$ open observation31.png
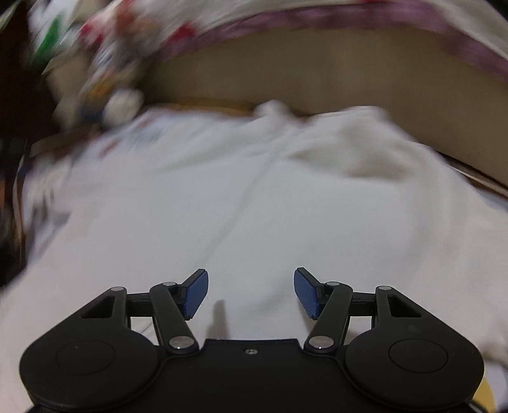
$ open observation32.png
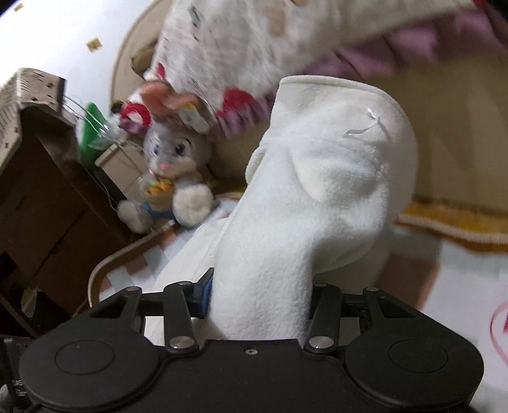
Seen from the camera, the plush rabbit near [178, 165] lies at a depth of 644 millimeters.
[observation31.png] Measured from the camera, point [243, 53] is 410 millimeters away.
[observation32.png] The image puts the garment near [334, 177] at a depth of 112 millimeters.
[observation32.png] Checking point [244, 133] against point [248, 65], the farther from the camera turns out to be point [244, 133].
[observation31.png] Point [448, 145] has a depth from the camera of 264 millimeters.
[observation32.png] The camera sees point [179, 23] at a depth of 383 millimeters.
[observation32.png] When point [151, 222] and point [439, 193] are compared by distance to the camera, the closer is point [439, 193].
